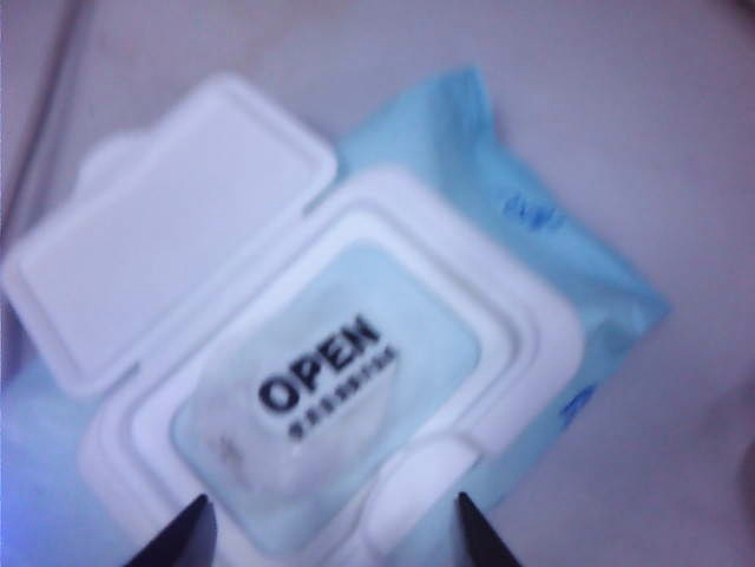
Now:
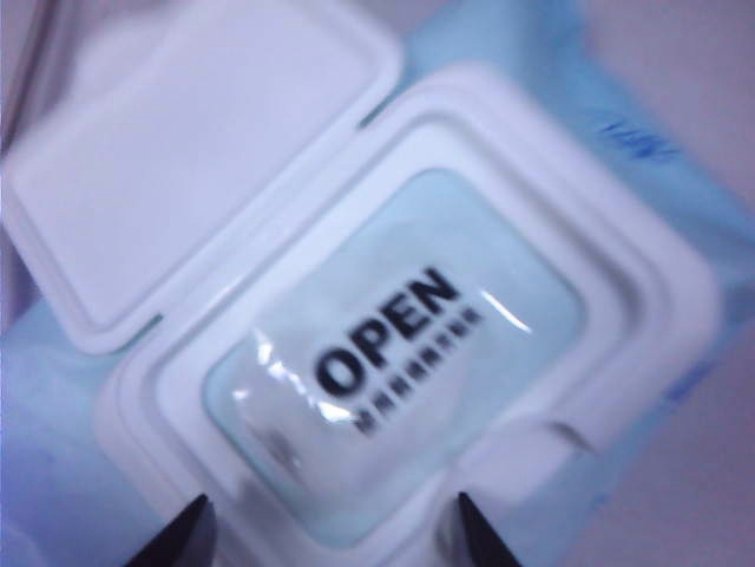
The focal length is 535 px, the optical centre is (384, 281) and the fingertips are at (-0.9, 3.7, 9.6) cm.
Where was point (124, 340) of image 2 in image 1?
[107, 385]
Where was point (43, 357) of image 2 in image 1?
[38, 404]
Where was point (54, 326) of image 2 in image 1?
[48, 377]
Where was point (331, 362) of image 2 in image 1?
[273, 387]
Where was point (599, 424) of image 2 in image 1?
[491, 436]
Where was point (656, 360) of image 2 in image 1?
[532, 385]
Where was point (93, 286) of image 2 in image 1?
[82, 342]
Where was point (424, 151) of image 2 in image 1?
[355, 231]
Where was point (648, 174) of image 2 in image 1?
[541, 239]
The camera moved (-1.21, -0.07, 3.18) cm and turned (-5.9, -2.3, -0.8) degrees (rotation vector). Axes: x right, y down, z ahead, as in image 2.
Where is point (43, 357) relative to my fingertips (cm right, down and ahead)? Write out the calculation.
Match in image 1: (38, 404)
Lens distortion: small
With the camera's turn undone = (38, 404) rotated by (5.9, 2.3, 0.8) degrees = (72, 340)
Parallax in x = 72 − 43 = 29 px
Pixels from centre = 72 − 384 = -312 px
Depth = (focal length × move right − pixels from centre × move ahead) ÷ parallax = (535 × (-1.21) − (-312) × 3.18) ÷ 29 = (-647.35 − (-992.16)) ÷ 29 = 344.81 ÷ 29 = 11.9 cm
Right of the camera = (x − centre x) × depth ÷ focal length = (43 − 384) × 11.9 ÷ 535 = -7.6 cm
Down from the camera = (y − centre y) × depth ÷ focal length = (357 − 281) × 11.9 ÷ 535 = 1.7 cm
Offset = (right, down, depth) − fingertips = (-7.6, 1.7, 11.9) − (-0.9, 3.7, 9.6) = (-6.7, -2.0, 2.3) cm
Would closing now pinch that exact spot? no
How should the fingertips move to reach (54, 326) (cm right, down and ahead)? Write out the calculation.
Match in image 1: (48, 377)
Lens distortion: small
With the camera's turn undone = (48, 377) rotated by (5.9, 2.3, 0.8) degrees = (80, 315)
Parallax in x = 80 − 54 = 26 px
Pixels from centre = 80 − 384 = -304 px
Depth = (focal length × move right − pixels from centre × move ahead) ÷ parallax = (535 × (-1.21) − (-304) × 3.18) ÷ 26 = (-647.35 − (-966.72)) ÷ 26 = 319.37 ÷ 26 = 12.3 cm
Right of the camera = (x − centre x) × depth ÷ focal length = (54 − 384) × 12.3 ÷ 535 = -7.6 cm
Down from the camera = (y − centre y) × depth ÷ focal length = (326 − 281) × 12.3 ÷ 535 = 1.0 cm
Offset = (right, down, depth) − fingertips = (-7.6, 1.0, 12.3) − (-0.9, 3.7, 9.6) = (-6.7, -2.7, 2.7) cm
Would closing now pinch that exact spot? no
